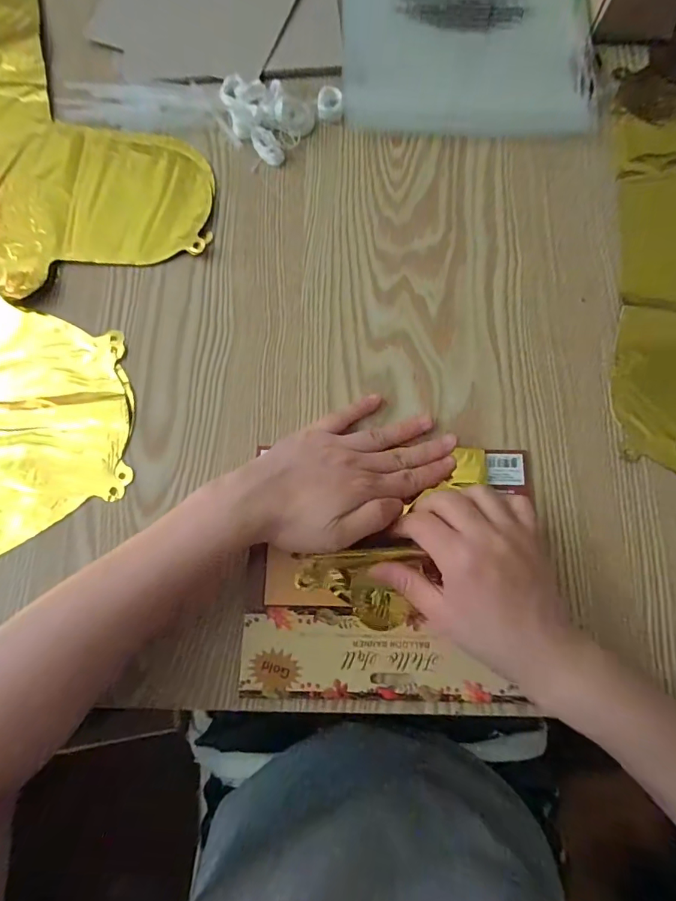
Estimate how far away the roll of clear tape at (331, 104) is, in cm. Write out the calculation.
Edges: (330, 85), (330, 123)
True size ~ 3.2 cm
Size in pixels = 123 - 85 = 38 px
Focal length ~ 450 px
Distance = focal length * true size / size in pixels = 450 * 3.2 / 38 = 37.9 cm
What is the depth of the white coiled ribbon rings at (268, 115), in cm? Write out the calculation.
Edges: (224, 79), (298, 141)
True size ~ 8.0 cm
Size in pixels = sqrt((298 - 224)**2 + (141 - 79)**2) = 97 px
Distance = focal length * true size / size in pixels = 450 * 8.0 / 97 = 37.1 cm
